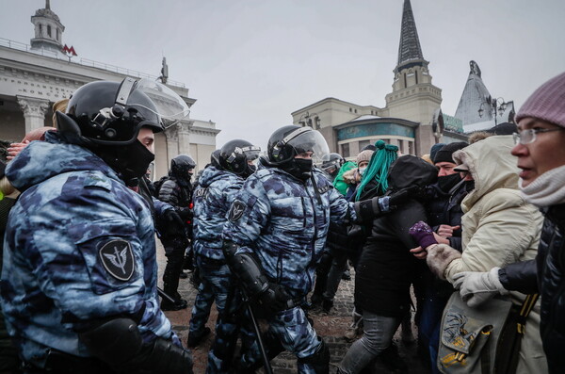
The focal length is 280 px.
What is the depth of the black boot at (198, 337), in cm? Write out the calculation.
Edges: (187, 340), (210, 332)
True size ≈ 30.0 cm
Size in the image = √((210 - 187)² + (340 - 332)²) = 24 px
Depth = focal length · true size / size in the image = 280 · 30.0 / 24 = 350.0 cm
